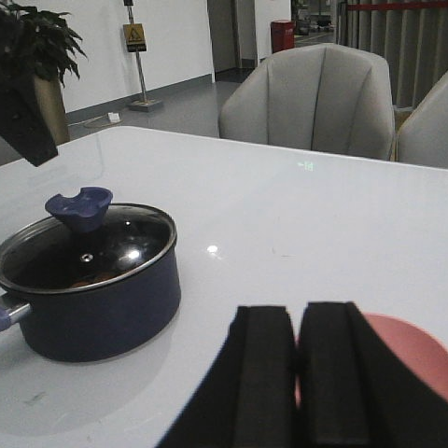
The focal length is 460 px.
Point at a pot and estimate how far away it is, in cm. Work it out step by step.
Location: (88, 274)
Edges: (84, 188), (84, 360)
Size in pixels = 360 - 188 = 172 px
Real size: about 17.1 cm
Depth = focal length * real size / size in pixels = 460 * 17.1 / 172 = 45.7 cm
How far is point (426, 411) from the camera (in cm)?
7.5
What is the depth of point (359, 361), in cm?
9.4
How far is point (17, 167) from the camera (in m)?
0.93
